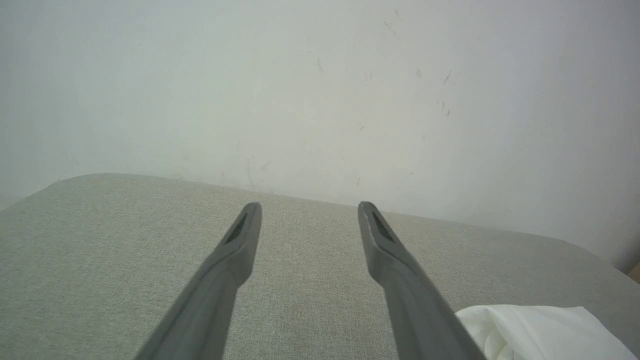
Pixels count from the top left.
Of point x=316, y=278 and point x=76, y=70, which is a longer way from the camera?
It's point x=76, y=70.

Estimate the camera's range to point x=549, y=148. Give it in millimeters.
Maybe 590 millimeters.

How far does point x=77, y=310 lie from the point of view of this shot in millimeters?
Approximately 194 millimeters.

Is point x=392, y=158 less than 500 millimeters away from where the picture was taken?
No

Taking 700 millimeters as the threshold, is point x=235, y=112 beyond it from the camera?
No

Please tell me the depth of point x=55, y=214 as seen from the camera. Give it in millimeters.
Approximately 291 millimeters.

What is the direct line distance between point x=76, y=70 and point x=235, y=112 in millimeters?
approx 325 millimeters

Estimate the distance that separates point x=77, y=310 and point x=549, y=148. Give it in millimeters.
roughly 890 millimeters

